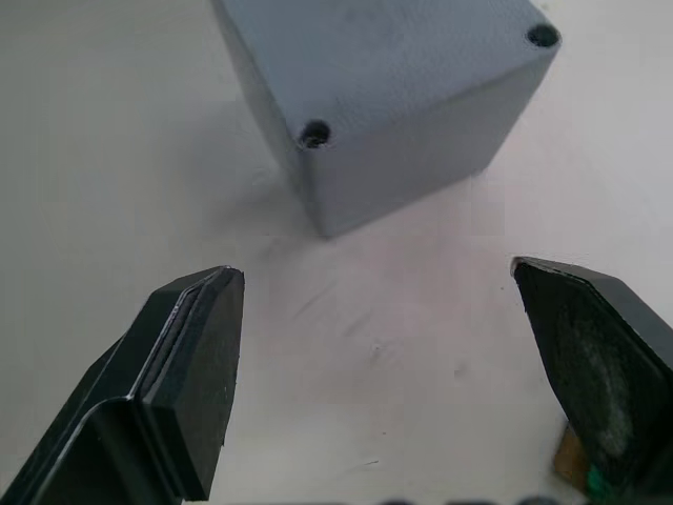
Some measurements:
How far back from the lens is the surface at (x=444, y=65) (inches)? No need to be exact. 4 inches
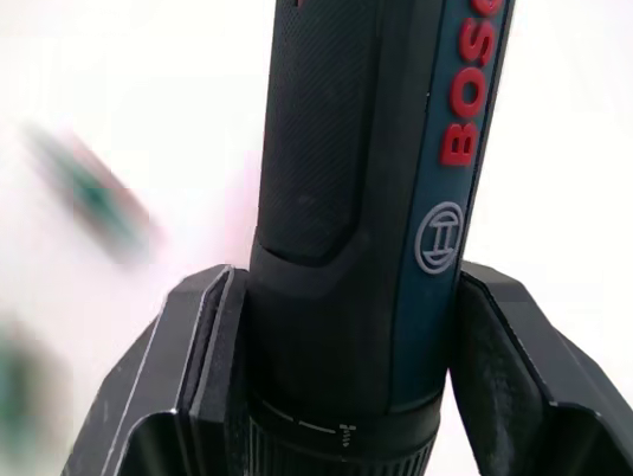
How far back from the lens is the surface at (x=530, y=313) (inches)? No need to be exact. 3 inches
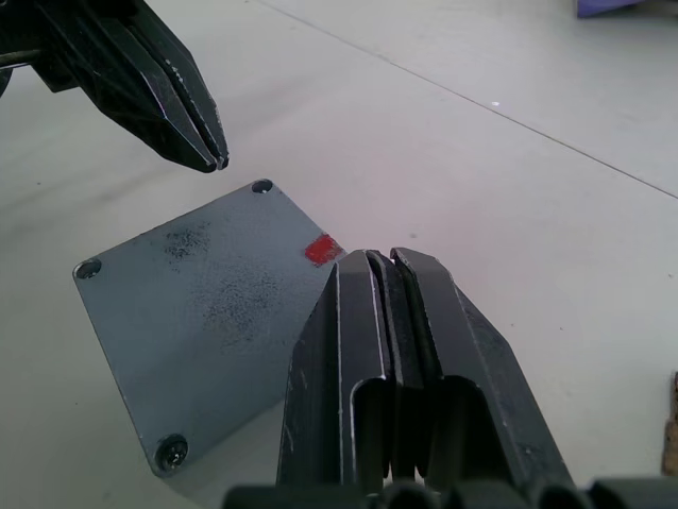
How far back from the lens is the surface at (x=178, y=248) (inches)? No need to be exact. 5 inches
